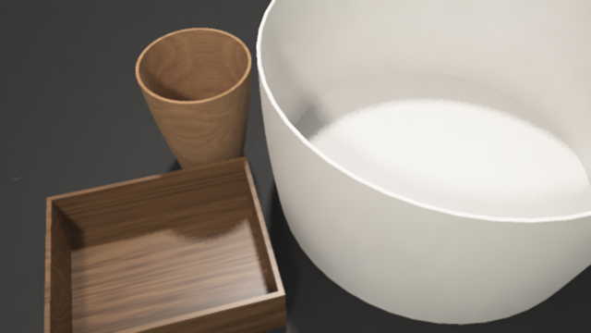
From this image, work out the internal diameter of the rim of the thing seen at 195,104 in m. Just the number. 0.045
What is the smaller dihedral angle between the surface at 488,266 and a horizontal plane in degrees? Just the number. 87
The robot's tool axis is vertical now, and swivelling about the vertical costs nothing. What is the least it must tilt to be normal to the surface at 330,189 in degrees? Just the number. 89
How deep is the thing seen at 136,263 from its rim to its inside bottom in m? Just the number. 0.025
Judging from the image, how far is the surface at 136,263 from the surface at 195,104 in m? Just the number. 0.076
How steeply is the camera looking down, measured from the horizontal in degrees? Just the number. 51
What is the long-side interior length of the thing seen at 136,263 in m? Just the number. 0.081
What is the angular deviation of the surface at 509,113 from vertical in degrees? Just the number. 90
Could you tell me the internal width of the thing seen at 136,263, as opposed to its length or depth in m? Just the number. 0.065
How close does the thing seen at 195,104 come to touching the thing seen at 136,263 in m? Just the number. 0.006
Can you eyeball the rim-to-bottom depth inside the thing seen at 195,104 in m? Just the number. 0.058
